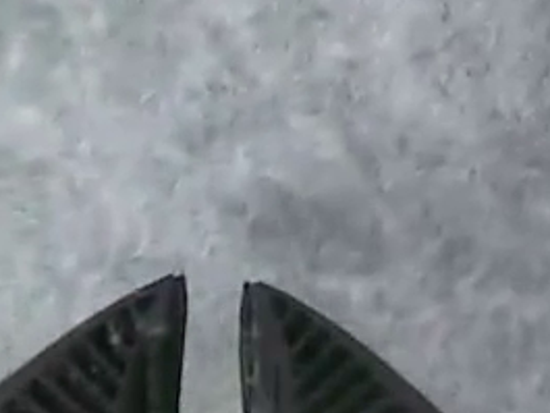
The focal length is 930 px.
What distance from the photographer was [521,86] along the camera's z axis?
0.17 m

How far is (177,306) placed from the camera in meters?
0.13

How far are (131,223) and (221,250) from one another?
17 millimetres

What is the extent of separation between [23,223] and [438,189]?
0.07 metres

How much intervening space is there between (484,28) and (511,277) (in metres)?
0.05

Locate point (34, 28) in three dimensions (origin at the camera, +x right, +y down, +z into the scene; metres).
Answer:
(-0.040, -0.030, 0.155)

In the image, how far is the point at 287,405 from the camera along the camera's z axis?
0.11 m

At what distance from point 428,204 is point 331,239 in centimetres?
1.9

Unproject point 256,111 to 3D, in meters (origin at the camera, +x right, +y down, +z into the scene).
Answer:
(-0.003, -0.017, 0.164)

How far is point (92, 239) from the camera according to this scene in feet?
0.53

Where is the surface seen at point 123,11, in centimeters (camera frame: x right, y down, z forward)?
(-2.6, -3.3, 15.8)

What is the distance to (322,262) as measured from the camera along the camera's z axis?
0.17 m

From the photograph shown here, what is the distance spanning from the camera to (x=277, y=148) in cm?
16.6

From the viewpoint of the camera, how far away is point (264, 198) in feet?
0.55

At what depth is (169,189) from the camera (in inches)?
6.44

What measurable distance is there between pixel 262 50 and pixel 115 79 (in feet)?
0.09

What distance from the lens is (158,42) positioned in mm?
159

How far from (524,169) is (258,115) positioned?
0.168 ft
